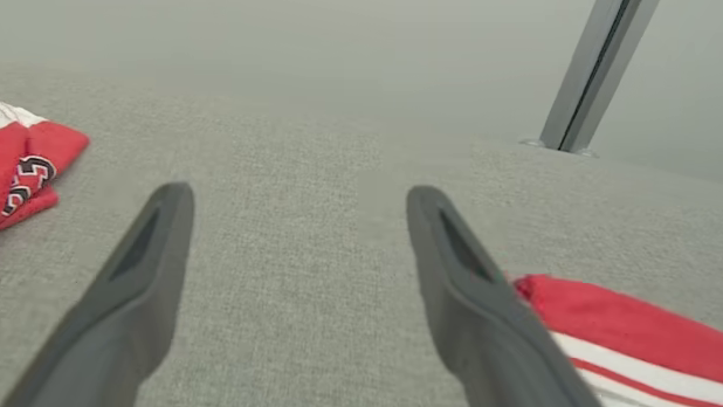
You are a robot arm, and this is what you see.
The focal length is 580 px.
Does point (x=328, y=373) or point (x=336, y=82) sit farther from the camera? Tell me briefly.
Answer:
Farther: point (x=336, y=82)
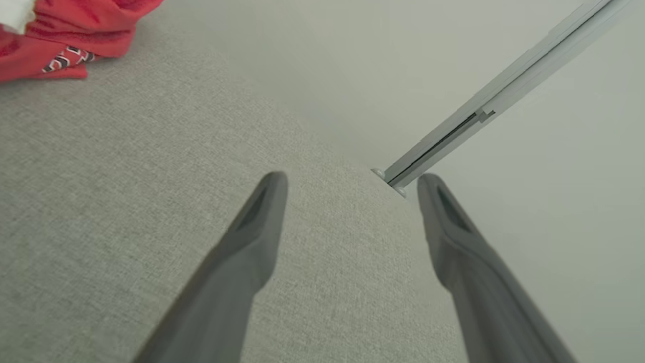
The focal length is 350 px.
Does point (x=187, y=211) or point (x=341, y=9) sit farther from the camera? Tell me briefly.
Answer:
Farther: point (x=341, y=9)
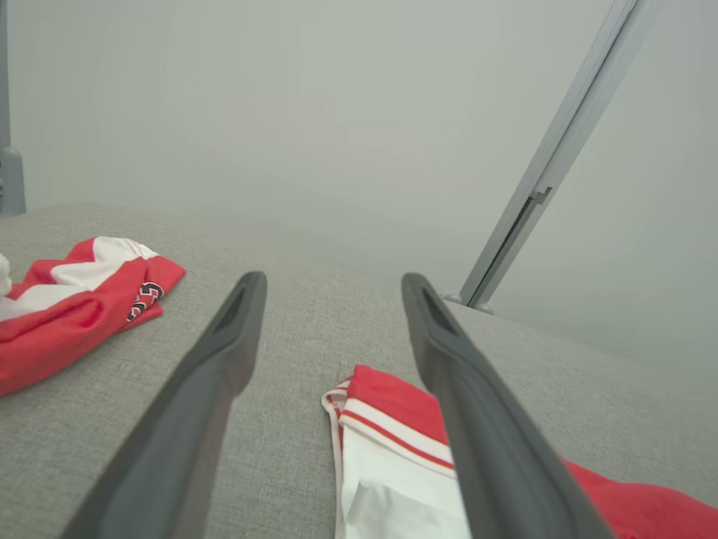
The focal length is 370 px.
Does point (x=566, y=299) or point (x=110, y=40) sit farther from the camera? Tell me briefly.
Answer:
Farther: point (x=566, y=299)
